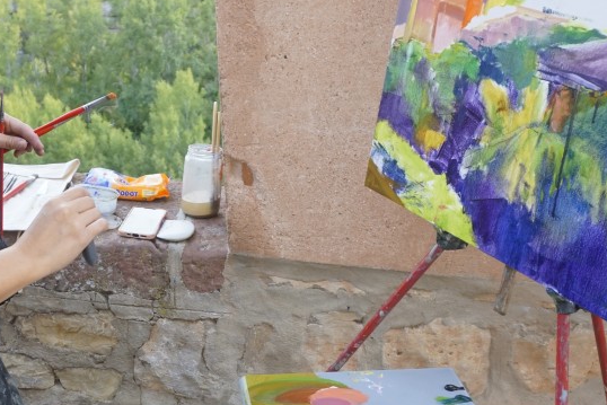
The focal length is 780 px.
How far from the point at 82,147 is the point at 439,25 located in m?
3.37

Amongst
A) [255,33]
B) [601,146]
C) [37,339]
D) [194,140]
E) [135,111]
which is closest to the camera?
[601,146]

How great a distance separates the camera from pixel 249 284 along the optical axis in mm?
1790

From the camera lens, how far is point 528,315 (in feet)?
5.69

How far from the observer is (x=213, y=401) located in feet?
6.22

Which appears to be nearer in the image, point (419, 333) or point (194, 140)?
point (419, 333)

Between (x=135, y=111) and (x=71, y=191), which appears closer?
(x=71, y=191)

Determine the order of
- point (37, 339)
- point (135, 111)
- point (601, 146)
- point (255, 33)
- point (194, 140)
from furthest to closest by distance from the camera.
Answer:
point (135, 111) → point (194, 140) → point (37, 339) → point (255, 33) → point (601, 146)

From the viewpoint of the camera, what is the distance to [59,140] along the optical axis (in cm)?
438

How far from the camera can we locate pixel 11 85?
17.7 ft

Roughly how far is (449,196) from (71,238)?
1.97 feet

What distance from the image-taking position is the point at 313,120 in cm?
163

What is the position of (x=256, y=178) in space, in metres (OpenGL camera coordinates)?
(-0.10, 0.05, -1.70)

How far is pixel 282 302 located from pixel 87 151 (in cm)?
280

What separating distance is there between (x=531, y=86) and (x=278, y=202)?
0.71m

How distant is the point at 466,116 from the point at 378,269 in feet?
1.94

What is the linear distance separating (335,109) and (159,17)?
454cm

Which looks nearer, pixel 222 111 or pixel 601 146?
pixel 601 146

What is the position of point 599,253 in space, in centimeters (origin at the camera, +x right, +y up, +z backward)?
(39, -7, -109)

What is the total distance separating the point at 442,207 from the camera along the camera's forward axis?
1.30m

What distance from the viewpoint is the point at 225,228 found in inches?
73.2

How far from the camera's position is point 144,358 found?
187 centimetres

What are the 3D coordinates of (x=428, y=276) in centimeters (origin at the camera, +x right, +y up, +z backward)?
(26, -16, -173)
